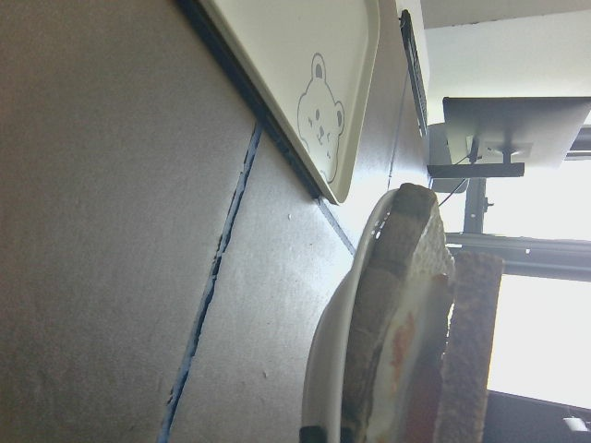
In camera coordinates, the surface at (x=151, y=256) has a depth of 8.3 inches.
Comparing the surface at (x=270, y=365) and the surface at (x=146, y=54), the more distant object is the surface at (x=270, y=365).
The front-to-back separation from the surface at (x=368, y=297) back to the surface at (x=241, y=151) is 5.1 inches.
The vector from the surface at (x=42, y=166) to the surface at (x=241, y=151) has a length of 5.5 inches.
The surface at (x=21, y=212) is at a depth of 5.9 inches.
